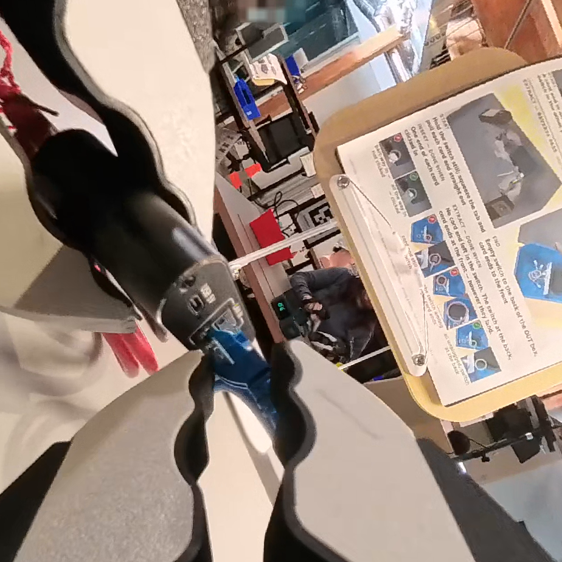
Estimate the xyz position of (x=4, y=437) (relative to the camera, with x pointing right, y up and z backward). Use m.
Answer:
(-0.103, -0.059, -0.167)

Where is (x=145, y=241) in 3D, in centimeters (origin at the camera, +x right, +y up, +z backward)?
(-3.1, 0.7, -11.4)

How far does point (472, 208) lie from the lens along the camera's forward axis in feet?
1.726

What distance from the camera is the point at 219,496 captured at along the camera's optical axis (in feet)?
1.000

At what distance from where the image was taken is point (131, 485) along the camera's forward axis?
0.077 metres

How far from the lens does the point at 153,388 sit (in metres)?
0.105

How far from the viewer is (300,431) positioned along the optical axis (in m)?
0.095

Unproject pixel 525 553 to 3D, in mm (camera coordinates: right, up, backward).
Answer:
(36, -40, -67)

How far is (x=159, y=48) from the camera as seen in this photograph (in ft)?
0.377

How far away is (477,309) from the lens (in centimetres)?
50.4

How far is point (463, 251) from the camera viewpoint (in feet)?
1.696

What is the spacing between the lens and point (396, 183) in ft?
1.747
